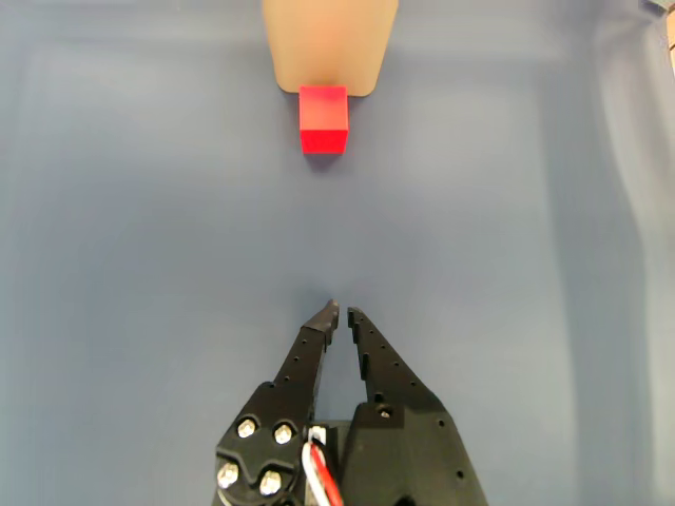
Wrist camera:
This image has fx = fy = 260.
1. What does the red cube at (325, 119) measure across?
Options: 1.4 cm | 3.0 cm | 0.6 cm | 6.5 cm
3.0 cm
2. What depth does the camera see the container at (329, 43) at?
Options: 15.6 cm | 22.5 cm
15.6 cm
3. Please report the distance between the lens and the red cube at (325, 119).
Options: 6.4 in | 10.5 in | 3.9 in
6.4 in
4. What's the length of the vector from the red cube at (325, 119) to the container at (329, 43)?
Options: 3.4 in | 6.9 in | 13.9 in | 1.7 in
1.7 in
